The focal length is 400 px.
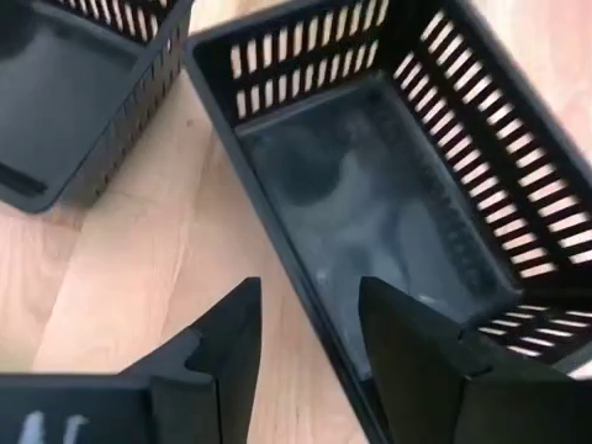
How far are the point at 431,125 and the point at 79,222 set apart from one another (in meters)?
0.163

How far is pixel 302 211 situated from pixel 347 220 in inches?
0.79

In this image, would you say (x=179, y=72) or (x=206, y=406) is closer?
(x=206, y=406)

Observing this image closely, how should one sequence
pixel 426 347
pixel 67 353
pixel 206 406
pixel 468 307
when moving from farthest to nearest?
pixel 468 307, pixel 67 353, pixel 426 347, pixel 206 406

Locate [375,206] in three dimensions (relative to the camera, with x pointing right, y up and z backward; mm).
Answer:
(35, 7, -184)

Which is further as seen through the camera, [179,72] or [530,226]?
[179,72]

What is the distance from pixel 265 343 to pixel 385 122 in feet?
0.382

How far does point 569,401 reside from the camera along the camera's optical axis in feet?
0.139

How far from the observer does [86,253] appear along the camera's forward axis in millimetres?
164

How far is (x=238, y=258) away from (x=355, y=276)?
0.166ft

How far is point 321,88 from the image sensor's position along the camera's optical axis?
0.192 m

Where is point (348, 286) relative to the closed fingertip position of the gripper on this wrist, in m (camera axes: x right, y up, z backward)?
(0.018, -0.008, -0.062)

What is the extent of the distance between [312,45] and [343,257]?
0.090 m

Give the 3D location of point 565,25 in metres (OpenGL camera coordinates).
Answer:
(0.145, 0.106, -0.226)

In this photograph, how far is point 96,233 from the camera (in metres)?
0.167

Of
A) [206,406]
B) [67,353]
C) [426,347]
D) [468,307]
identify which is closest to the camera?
[206,406]

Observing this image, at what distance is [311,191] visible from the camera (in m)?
0.182

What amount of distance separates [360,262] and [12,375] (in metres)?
0.151

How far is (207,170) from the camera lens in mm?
180

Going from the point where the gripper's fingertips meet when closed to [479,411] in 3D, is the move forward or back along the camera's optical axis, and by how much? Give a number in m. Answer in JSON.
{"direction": "back", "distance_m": 0.052}

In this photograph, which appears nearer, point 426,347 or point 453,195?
point 426,347

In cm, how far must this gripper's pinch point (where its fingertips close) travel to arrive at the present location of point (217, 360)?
5.1

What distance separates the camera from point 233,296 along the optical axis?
90mm

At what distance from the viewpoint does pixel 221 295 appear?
0.165 meters

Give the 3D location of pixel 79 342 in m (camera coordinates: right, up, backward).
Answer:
(-0.086, -0.048, -0.154)

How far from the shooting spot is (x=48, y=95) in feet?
0.595

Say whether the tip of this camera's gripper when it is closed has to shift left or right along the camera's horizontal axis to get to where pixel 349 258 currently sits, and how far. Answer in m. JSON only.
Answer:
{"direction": "right", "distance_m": 0.019}
